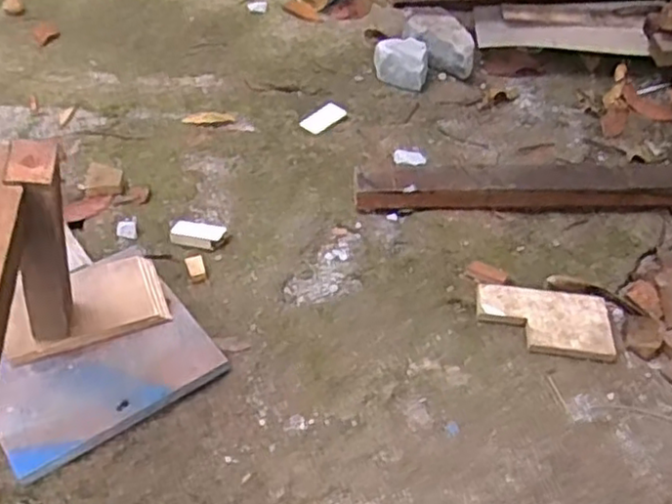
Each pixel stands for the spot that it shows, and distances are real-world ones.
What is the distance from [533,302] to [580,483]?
9.73 inches

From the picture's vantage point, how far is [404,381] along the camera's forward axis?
2.748 ft

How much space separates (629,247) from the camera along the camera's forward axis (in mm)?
995

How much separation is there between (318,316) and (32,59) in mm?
804

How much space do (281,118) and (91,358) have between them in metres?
0.56

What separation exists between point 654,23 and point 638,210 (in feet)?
1.34

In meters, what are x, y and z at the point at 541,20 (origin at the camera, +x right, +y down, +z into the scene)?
(0.400, -0.452, 1.335)

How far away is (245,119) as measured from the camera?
1.21 m

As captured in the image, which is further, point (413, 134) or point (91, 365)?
point (413, 134)

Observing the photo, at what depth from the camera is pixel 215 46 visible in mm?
1376

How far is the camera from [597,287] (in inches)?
37.48

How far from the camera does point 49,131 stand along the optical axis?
1.21 m

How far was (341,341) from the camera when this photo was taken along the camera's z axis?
0.89 meters

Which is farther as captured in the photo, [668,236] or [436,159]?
[436,159]

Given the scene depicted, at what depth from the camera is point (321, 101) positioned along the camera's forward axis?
1.26m

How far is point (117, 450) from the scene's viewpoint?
0.77 m

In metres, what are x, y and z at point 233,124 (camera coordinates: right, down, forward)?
(-0.175, -0.219, 1.197)

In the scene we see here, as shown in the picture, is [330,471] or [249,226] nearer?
[330,471]

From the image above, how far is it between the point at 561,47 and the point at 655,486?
2.823ft

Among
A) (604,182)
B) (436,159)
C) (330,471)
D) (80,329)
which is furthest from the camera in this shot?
(436,159)

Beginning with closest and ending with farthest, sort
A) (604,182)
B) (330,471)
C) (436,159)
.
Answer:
(330,471) < (604,182) < (436,159)

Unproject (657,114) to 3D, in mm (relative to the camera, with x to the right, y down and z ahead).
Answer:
(572, -244, 1210)

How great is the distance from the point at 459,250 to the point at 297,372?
0.31 meters
